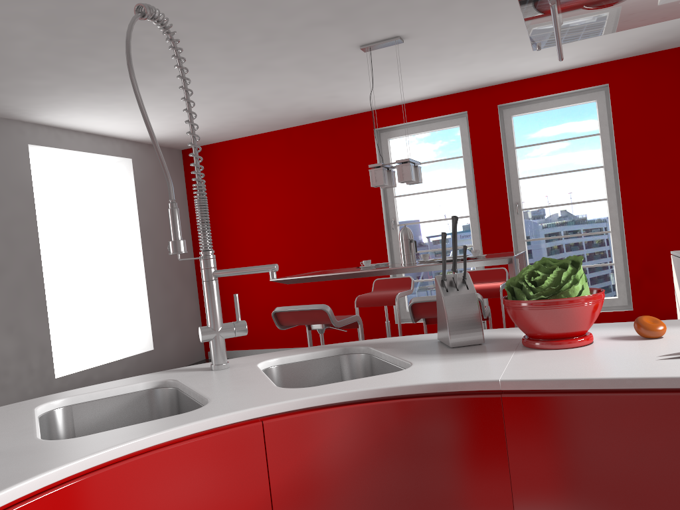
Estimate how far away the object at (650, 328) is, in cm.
133.3
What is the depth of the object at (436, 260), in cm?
412.1
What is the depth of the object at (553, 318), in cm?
138.7
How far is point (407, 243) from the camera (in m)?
4.15
